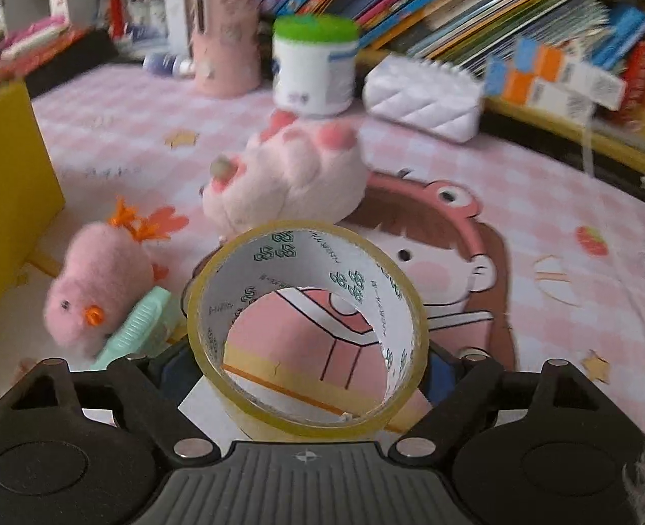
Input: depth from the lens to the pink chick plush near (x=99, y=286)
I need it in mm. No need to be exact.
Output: 166 mm
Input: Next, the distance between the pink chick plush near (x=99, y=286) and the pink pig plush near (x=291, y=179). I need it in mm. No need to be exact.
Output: 120 mm
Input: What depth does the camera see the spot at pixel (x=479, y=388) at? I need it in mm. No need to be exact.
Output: 76 mm
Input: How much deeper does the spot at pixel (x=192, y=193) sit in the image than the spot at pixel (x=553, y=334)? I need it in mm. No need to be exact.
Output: 74 mm
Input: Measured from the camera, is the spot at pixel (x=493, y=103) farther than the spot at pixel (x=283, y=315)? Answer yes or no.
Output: yes
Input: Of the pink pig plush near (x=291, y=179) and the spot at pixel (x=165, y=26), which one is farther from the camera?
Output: the spot at pixel (x=165, y=26)
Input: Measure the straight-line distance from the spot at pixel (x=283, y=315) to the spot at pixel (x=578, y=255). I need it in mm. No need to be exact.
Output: 245 mm
